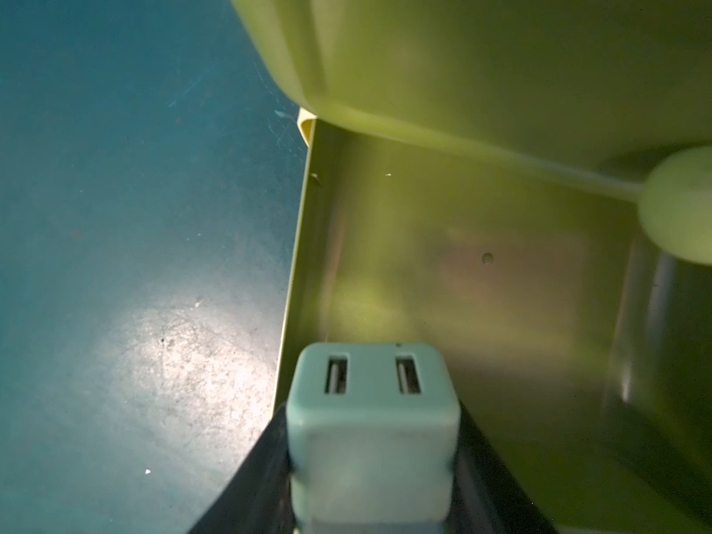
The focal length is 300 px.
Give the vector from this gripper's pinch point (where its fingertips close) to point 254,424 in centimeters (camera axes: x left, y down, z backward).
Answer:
(6.2, 3.3, -7.5)

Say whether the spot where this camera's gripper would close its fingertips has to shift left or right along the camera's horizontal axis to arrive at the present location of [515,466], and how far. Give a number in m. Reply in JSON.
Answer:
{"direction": "right", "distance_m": 0.074}

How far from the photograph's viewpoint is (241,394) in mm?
170

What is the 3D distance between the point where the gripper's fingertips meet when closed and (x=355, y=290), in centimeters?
7.9

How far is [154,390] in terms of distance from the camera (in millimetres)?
167

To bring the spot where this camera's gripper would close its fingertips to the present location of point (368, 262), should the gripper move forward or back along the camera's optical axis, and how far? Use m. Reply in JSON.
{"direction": "forward", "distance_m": 0.069}

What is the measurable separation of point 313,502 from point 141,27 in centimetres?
22.3

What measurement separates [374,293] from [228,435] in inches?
4.36

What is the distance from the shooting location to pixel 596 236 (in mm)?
168

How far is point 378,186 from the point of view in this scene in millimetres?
162

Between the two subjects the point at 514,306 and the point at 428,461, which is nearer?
the point at 428,461

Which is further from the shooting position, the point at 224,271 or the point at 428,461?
the point at 224,271

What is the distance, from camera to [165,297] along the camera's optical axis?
0.166m

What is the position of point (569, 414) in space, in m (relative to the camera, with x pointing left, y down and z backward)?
(-0.121, 0.077, -0.170)

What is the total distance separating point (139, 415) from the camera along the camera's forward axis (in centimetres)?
16.8

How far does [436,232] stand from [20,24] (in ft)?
0.811

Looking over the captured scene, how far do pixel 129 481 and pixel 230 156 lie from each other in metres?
0.178

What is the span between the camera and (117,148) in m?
0.162

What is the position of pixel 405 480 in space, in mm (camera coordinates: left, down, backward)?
(-12, 47, -71)

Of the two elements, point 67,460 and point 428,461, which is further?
point 67,460

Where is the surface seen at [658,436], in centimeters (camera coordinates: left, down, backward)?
(-15.2, 7.9, -15.2)

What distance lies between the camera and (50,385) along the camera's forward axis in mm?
165

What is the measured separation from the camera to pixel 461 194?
16.4 cm

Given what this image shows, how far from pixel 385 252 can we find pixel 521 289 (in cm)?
7.9

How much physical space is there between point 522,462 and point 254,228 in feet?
0.596
